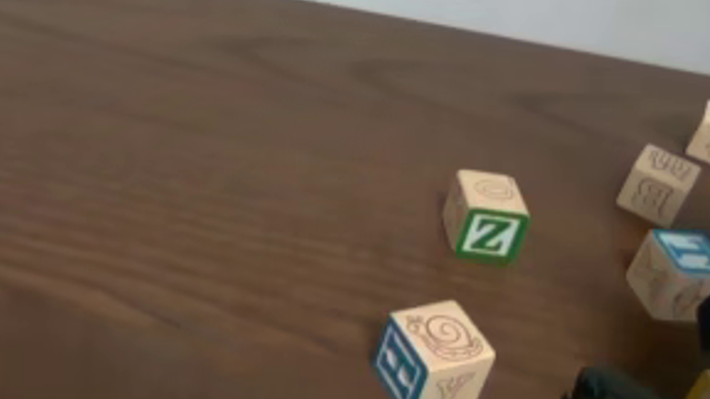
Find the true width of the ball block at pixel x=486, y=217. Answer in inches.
around 1.5 inches
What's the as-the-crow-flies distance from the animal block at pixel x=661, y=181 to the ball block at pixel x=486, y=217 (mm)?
around 119 millimeters
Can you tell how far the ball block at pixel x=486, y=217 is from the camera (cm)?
around 37.0 centimeters
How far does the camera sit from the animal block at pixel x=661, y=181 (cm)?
around 42.1 centimeters
